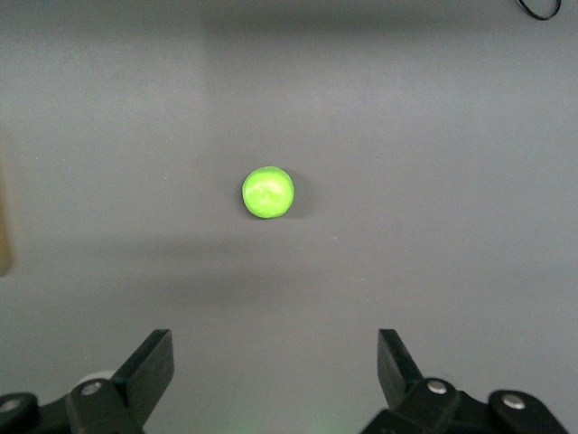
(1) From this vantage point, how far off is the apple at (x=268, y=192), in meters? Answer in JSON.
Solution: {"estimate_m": 0.496}
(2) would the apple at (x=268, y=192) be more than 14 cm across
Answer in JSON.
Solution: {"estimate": false}
